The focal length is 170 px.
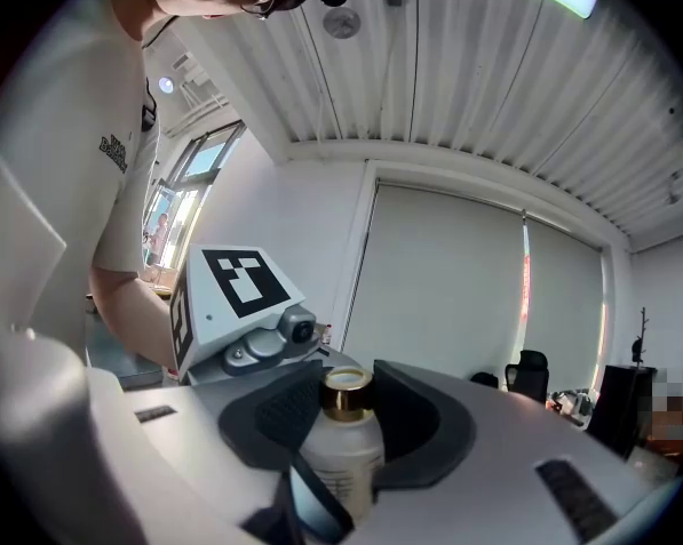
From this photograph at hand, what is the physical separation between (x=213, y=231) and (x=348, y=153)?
1983mm

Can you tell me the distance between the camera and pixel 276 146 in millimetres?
1725

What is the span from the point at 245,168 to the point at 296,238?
159.5cm

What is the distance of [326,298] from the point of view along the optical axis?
149.7 centimetres

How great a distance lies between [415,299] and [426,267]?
0.33 m

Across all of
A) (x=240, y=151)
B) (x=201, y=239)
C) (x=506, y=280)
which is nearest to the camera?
(x=506, y=280)

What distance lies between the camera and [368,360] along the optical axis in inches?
58.20

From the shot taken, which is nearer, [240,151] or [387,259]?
[387,259]

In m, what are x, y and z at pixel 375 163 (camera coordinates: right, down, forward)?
(0.362, -1.177, 1.680)

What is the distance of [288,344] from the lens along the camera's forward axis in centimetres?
11.6

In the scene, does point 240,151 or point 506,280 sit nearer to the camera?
point 506,280

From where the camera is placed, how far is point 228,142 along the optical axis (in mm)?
2949

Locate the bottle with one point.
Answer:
(342, 442)

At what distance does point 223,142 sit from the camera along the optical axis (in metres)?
3.05

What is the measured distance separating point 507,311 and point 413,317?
101.1 centimetres

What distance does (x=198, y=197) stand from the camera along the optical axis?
2778 millimetres

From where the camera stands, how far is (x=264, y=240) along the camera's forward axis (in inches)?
69.84

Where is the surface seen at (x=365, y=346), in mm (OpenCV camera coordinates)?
(220, 688, 1510)
